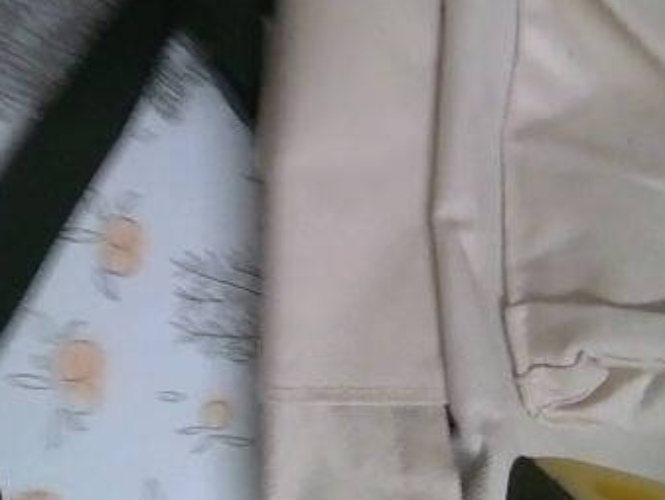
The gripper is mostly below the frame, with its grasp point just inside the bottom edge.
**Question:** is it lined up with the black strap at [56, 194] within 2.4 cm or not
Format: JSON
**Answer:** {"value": false}

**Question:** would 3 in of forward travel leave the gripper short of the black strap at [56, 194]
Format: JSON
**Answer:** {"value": true}

